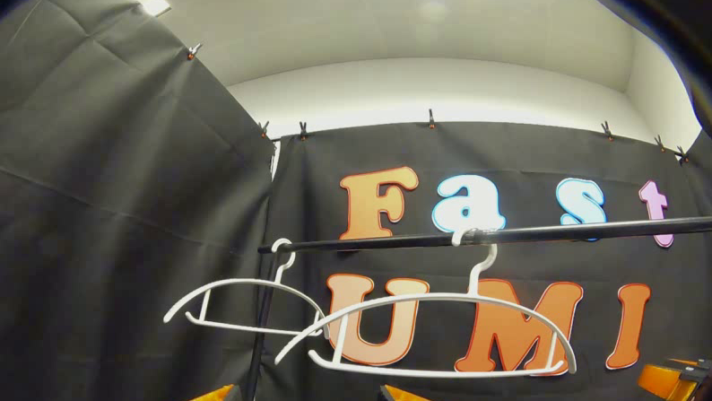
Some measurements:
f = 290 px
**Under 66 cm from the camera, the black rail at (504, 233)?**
yes

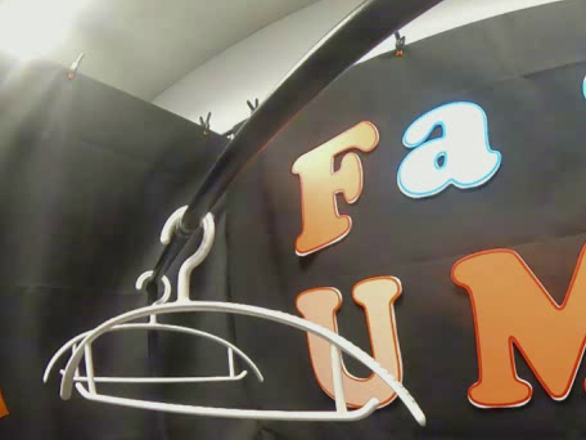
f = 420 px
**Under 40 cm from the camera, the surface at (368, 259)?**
no

